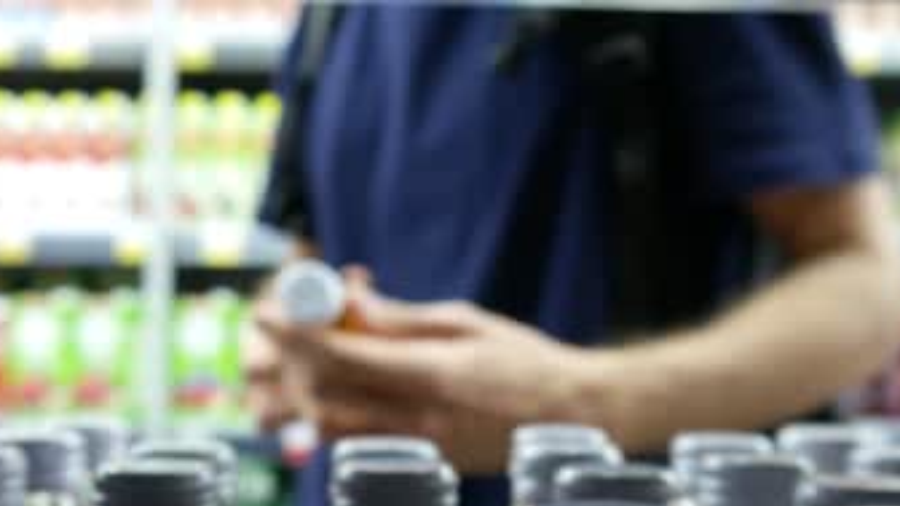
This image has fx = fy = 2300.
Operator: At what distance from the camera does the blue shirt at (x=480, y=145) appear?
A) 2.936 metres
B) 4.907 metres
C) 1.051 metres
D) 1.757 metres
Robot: D
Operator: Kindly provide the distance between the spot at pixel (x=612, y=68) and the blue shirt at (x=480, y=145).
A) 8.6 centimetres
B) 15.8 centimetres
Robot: B
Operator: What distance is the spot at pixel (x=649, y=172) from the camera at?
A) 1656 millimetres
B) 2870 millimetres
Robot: A
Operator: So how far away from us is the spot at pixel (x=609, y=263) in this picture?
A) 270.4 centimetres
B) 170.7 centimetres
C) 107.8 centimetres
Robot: B
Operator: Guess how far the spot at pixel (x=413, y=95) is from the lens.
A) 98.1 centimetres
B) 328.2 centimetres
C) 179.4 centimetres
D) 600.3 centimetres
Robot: C
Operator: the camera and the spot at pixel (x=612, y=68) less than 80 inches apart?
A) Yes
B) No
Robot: A
